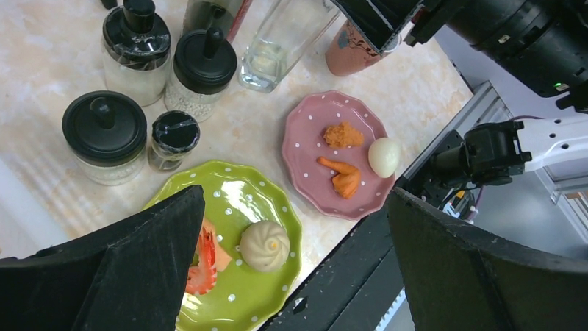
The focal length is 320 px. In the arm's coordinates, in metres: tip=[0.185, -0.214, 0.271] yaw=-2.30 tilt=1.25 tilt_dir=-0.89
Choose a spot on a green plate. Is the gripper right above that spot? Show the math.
Green plate: pixel (245, 200)
Spot straight below the gripper: (200, 238)
Error right in the image ≈ 0.049 m
Error up in the image ≈ 0.048 m
Image right, in the arm's axes = (cos(yaw), sin(yaw)) = (cos(-2.30), sin(-2.30)) = (-0.666, -0.746)
Image up, in the arm's axes = (-sin(yaw), cos(yaw)) = (0.746, -0.666)
Move = error right × image right + error up × image up = 0.049 × (-0.666, -0.746) + 0.048 × (0.746, -0.666) = (0.003, -0.069) m
Goal = tip + move = (0.185, -0.214) + (0.003, -0.069) = (0.188, -0.283) m
Distance to move = √(0.003² + (-0.069)²) = 0.069 m
Lined up (within 0.02 m)? 0.069 ≥ 0.02, so no
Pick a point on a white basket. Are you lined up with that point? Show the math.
White basket: pixel (18, 229)
Spot straight below the gripper: (200, 238)
Error right in the image ≈ -0.144 m
Error up in the image ≈ -0.007 m, ignoring height (the point only appears above the landing spot because of the viewpoint)
Image right, in the arm's axes = (cos(yaw), sin(yaw)) = (cos(-2.30), sin(-2.30)) = (-0.666, -0.746)
Image up, in the arm's axes = (-sin(yaw), cos(yaw)) = (0.746, -0.666)
Move = error right × image right + error up × image up = -0.144 × (-0.666, -0.746) + (-0.007) × (0.746, -0.666) = (0.091, 0.112) m
Goal = tip + move = (0.185, -0.214) + (0.091, 0.112) = (0.276, -0.102) m
Distance to move = √(0.091² + 0.112²) = 0.144 m
Lined up (within 0.02 m)? 0.144 ≥ 0.02, so no
